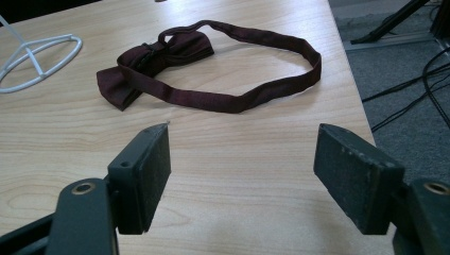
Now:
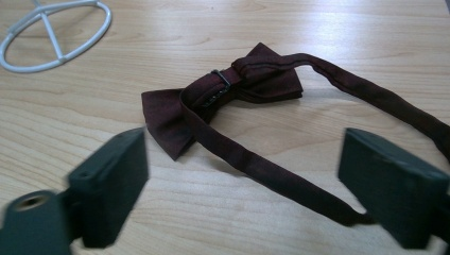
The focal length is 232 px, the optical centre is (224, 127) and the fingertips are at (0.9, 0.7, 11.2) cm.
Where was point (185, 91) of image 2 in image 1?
[120, 57]
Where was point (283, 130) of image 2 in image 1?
[200, 75]
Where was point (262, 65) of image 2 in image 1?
[174, 32]
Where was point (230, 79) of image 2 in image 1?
[157, 47]
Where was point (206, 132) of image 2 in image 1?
[136, 78]
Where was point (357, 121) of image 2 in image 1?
[252, 57]
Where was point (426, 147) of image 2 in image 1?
[296, 59]
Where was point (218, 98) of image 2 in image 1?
[147, 60]
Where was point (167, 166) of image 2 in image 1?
[116, 116]
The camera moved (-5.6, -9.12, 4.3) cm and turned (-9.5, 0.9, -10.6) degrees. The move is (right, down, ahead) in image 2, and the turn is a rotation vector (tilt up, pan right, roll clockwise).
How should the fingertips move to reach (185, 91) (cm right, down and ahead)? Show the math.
Match in image 1: (120, 57)
Lens distortion: small
With the camera's turn undone = (120, 57) rotated by (9.5, -0.9, 10.6) degrees = (127, -9)
Shift in y = -9 − 91 = -100 px
Pixels from centre = -9 − 127 = -136 px
Depth = (focal length × move down − pixels from centre × move ahead) / shift = (232 × (-9.12) − (-136) × 4.3) / (-100) = (-2115.84 − (-584.8)) / (-100) = -1531.04 / (-100) = 15.3 cm
Right of the camera = (x − centre x) × depth / focal length = (185 − 224) × 15.3 / 232 = -2.6 cm
Down from the camera = (y − centre y) × depth / focal length = (91 − 127) × 15.3 / 232 = -2.4 cm
Offset = (right, down, depth) − fingertips = (-2.6, -2.4, 15.3) − (0.9, 0.7, 11.2) = (-3.5, -3.1, 4.1) cm
If I closed now, would that point be between the fingertips? no
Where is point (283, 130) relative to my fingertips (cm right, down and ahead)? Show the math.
Match in image 1: (200, 75)
Lens distortion: small
With the camera's turn undone = (200, 75) rotated by (9.5, -0.9, 10.6) degrees = (209, 29)
Shift in y = 29 − 130 = -101 px
Pixels from centre = 29 − 127 = -98 px
Depth = (focal length × move down − pixels from centre × move ahead) / shift = (232 × (-9.12) − (-98) × 4.3) / (-101) = (-2115.84 − (-421.4)) / (-101) = -1694.44 / (-101) = 16.8 cm
Right of the camera = (x − centre x) × depth / focal length = (283 − 224) × 16.8 / 232 = 4.3 cm
Down from the camera = (y − centre y) × depth / focal length = (130 − 127) × 16.8 / 232 = 0.2 cm
Offset = (right, down, depth) − fingertips = (4.3, 0.2, 16.8) − (0.9, 0.7, 11.2) = (3.4, -0.5, 5.6) cm
If I closed now, would that point be between the fingertips? no
